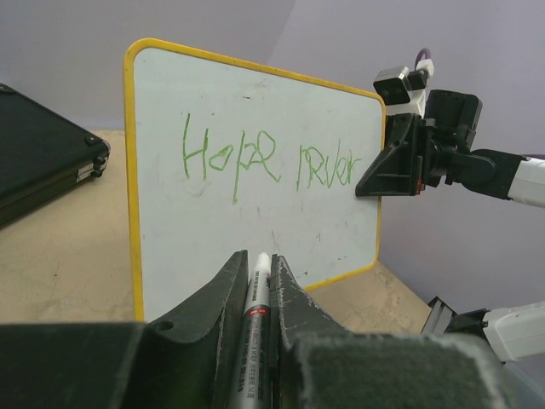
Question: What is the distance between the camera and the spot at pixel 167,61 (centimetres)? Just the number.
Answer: 22.9

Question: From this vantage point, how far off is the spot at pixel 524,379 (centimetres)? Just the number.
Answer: 68.5

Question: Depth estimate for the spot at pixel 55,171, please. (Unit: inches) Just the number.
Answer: 17.3

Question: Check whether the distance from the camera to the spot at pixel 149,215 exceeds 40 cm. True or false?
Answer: false

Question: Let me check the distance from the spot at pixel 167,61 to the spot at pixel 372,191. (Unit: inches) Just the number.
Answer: 10.2

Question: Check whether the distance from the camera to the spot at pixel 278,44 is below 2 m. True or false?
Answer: true

